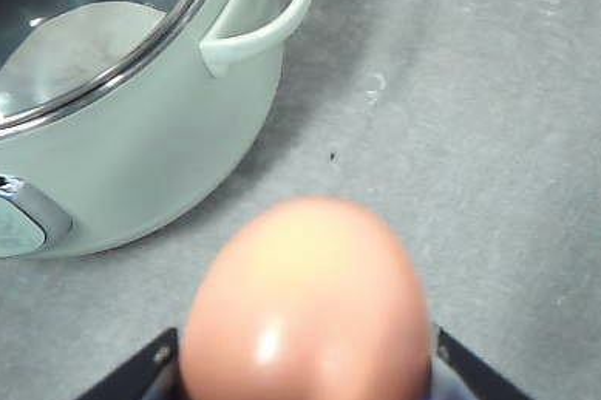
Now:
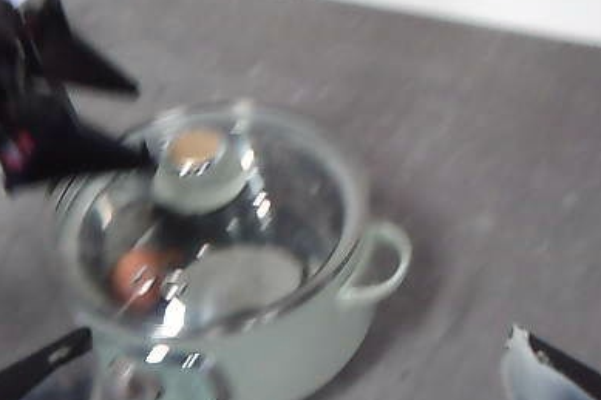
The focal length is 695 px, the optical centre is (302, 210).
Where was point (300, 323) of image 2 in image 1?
[146, 103]
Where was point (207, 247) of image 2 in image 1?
[31, 6]
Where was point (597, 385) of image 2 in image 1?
on the gripper
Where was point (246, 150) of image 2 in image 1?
out of view
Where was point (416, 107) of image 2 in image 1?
out of view
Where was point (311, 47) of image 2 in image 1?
out of view
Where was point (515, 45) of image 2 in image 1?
out of view
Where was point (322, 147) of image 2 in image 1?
out of view
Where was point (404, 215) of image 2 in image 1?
out of view
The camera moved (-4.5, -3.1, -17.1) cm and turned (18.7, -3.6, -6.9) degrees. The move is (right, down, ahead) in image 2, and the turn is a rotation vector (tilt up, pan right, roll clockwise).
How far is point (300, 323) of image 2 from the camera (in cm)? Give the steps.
In image 1: (146, 103)
Lens distortion: small
With the camera's turn undone = (146, 103) rotated by (-18.7, 3.6, 6.9) degrees = (192, 316)
Disparity in x = 192 - 300 = -108 px
Pixels from centre = 192 - 302 = -110 px
Depth = (focal length * move right - pixels from centre * move ahead) / disparity = (695 * (-4.5) - (-110) * (-17.1)) / (-108) = (-3127.5 - 1881) / (-108) = -5008.5 / (-108) = 46.4 cm
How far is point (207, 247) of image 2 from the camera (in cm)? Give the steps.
In image 1: (31, 6)
Lens distortion: small
With the camera's turn undone = (31, 6) rotated by (-18.7, 3.6, 6.9) degrees = (103, 214)
Disparity in x = 103 - 207 = -104 px
Pixels from centre = 103 - 302 = -199 px
Depth = (focal length * move right - pixels from centre * move ahead) / disparity = (695 * (-4.5) - (-199) * (-17.1)) / (-104) = (-3127.5 - 3402.9) / (-104) = -6530.4 / (-104) = 62.8 cm
